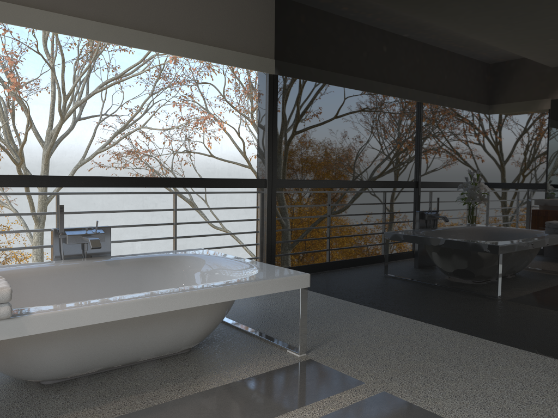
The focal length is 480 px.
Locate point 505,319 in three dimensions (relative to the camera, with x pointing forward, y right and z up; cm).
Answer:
(321, 150, -77)

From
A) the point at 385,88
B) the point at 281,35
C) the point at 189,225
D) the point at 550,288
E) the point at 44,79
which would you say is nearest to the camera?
the point at 550,288

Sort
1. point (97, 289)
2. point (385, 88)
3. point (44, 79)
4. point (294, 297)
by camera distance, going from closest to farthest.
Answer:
point (97, 289)
point (385, 88)
point (294, 297)
point (44, 79)

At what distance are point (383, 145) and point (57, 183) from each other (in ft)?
8.65

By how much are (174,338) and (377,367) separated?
1179 mm

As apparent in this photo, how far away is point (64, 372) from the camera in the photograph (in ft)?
8.00

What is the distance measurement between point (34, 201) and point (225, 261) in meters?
2.81

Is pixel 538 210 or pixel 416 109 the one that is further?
pixel 416 109

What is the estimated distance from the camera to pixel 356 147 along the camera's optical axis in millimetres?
4203

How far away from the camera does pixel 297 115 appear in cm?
480

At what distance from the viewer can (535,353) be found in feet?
10.0

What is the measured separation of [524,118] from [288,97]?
2397mm

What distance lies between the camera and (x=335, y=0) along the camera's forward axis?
436 centimetres

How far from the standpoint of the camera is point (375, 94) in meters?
4.03

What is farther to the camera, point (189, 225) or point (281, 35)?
point (189, 225)

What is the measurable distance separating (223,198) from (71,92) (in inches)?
438

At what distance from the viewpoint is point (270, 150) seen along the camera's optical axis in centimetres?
510

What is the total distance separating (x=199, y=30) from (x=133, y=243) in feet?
8.54

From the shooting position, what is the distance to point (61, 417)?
7.09 ft

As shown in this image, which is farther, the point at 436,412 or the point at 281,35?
the point at 281,35

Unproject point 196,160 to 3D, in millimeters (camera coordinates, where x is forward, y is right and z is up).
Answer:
(6440, -1100, 586)

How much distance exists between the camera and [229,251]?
6776 millimetres

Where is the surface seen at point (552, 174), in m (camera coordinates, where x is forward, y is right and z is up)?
(2.96, 1.68, 0.18)
